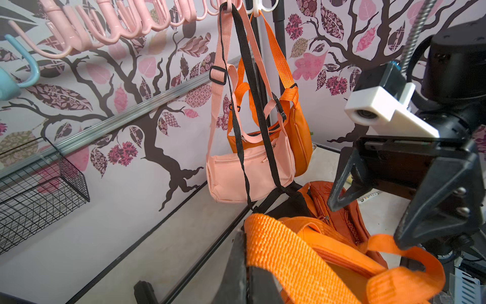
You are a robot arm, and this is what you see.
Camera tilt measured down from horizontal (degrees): 37
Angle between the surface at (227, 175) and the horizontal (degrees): 19
